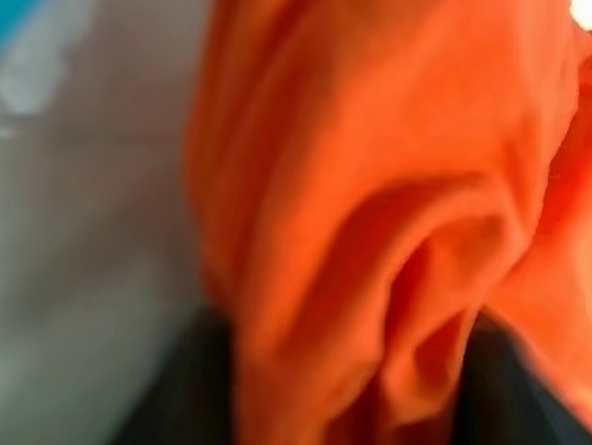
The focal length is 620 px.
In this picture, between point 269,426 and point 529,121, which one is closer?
point 269,426

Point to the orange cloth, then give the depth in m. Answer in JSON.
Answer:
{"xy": [412, 117], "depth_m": 0.072}

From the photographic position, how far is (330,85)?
0.219 feet

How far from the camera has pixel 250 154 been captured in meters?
0.07

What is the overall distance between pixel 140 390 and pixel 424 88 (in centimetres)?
5.2

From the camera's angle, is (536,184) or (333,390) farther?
(536,184)

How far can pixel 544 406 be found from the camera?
2.55 inches

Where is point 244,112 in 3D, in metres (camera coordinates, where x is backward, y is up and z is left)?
(-0.073, 0.013, 0.006)

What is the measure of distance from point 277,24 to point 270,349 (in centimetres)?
3.7

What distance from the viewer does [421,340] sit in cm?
6.8

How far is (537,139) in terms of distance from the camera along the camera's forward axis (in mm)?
84

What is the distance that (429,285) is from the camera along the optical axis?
0.226 feet

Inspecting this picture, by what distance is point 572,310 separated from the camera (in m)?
0.10

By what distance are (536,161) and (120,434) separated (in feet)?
0.20

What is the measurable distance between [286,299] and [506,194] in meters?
0.03

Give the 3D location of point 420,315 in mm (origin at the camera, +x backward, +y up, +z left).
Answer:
(-68, -10, -13)

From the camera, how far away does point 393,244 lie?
2.61 inches
